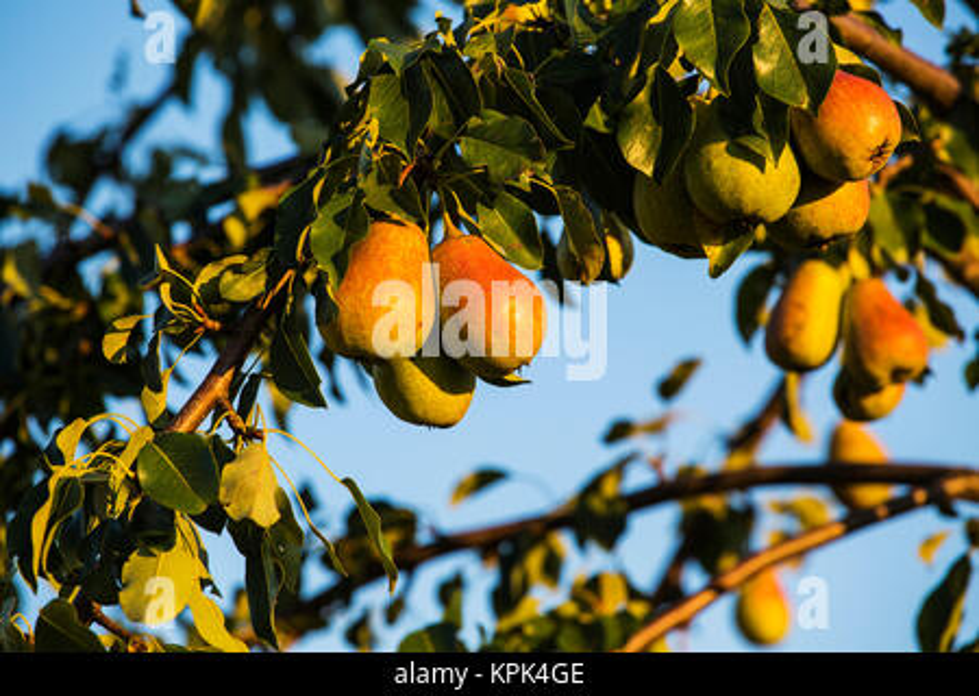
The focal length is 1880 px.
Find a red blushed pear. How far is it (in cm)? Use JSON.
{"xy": [486, 307], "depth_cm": 102.7}
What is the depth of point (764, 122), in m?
1.033
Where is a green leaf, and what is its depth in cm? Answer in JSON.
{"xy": [671, 122], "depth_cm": 103.0}
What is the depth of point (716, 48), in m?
1.006
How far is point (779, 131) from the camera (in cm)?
103.2
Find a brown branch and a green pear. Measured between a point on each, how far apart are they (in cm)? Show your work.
Brown branch: pixel (227, 364), depth ~ 106.7 cm
Green pear: pixel (736, 175), depth ~ 100.5 cm
Offset across the image ~ 29.9 cm
Depth offset = 106.7 - 100.5 = 6.2 cm
Total distance = sqrt(offset across the image**2 + depth offset**2) = sqrt(29.9**2 + 6.2**2) = 30.5 cm
